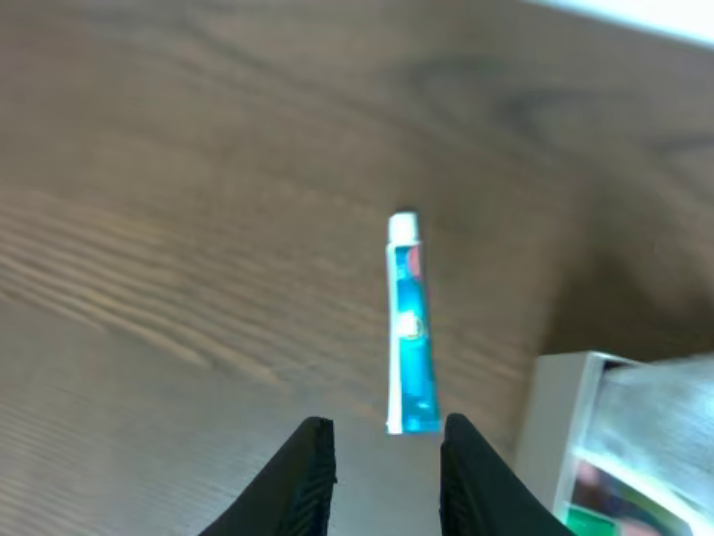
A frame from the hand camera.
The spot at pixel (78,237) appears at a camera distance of 36.1 cm.
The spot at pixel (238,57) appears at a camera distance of 38.5 cm.
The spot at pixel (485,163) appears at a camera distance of 35.6 cm.
